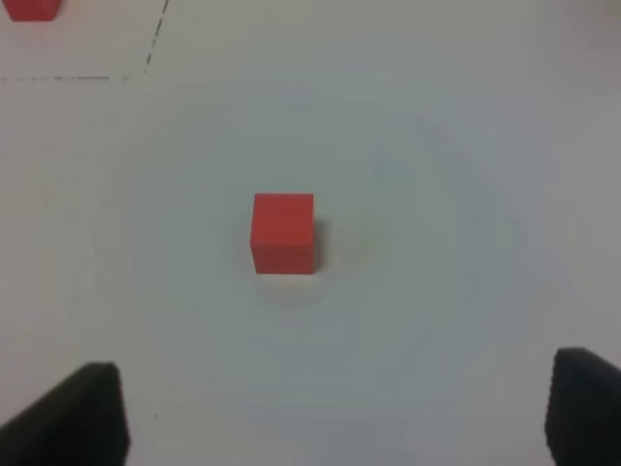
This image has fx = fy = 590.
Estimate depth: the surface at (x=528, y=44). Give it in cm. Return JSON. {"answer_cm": 49.5}
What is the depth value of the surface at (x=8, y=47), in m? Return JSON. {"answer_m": 0.494}
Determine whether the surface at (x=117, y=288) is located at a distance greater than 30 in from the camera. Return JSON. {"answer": false}
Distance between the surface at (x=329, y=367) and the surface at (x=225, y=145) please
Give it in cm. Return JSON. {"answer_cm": 18.6}
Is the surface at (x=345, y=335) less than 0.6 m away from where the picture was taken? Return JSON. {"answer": true}
